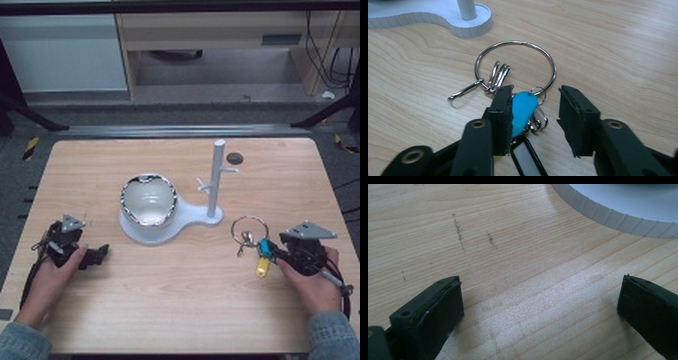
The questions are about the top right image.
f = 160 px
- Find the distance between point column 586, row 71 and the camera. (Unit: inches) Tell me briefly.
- Estimated at 7.0 in.
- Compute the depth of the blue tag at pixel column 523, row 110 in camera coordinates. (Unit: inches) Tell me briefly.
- Depth: 5.0 in.
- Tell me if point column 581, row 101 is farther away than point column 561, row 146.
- Nope.
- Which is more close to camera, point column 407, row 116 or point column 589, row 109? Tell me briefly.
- Point column 589, row 109, by the look of it.
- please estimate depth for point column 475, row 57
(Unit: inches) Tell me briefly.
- Roughly 7.3 in from the viewpoint.
